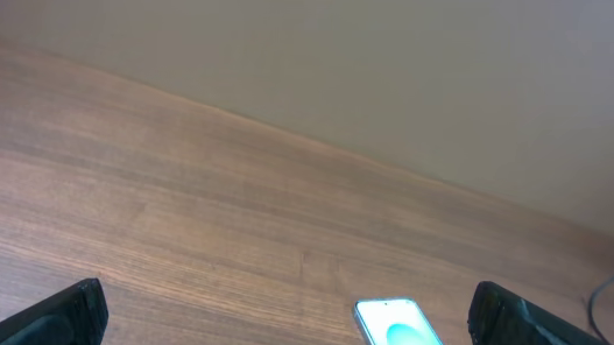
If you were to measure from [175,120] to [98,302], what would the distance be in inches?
18.55

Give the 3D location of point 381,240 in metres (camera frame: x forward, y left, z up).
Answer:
(0.459, -0.089, -0.082)

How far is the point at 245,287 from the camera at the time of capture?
0.33 metres

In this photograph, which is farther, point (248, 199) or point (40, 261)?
point (248, 199)

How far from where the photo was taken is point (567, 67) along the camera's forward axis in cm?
58.5

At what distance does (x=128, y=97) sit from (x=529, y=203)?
0.72 meters

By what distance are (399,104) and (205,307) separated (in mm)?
446

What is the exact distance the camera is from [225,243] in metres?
0.36

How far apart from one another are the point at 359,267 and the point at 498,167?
0.41m

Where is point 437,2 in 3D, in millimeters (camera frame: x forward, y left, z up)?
(534, -184, 240)

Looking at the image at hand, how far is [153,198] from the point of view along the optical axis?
1.238 ft

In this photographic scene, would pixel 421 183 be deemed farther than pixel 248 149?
Yes

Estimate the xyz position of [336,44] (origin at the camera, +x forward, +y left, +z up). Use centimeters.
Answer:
(56.3, -4.3, 19.1)

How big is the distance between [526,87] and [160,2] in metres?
0.57

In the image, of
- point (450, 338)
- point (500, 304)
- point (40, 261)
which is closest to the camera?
point (500, 304)

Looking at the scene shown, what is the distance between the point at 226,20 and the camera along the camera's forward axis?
1.787ft

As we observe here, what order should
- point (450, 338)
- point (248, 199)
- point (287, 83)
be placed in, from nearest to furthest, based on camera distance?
point (450, 338) < point (248, 199) < point (287, 83)

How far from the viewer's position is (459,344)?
35.9 centimetres

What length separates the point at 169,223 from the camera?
356 mm

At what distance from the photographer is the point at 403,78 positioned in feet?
1.94

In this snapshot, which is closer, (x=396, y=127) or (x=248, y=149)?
(x=248, y=149)

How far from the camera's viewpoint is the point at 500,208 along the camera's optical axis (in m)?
0.68

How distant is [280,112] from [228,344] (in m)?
0.41
